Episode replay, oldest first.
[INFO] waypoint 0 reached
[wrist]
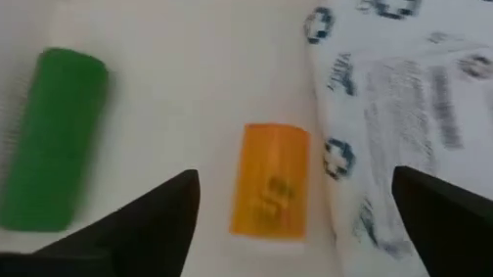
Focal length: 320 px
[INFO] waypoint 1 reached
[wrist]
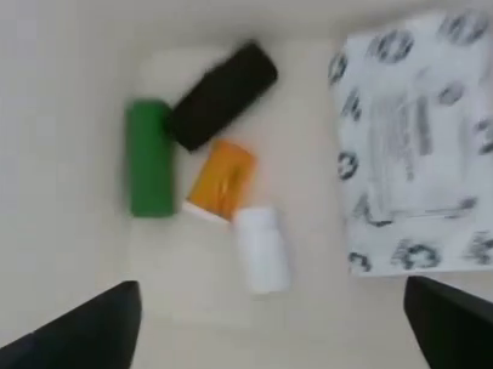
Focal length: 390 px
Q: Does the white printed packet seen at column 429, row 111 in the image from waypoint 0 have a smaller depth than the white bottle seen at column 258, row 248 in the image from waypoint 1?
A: Yes.
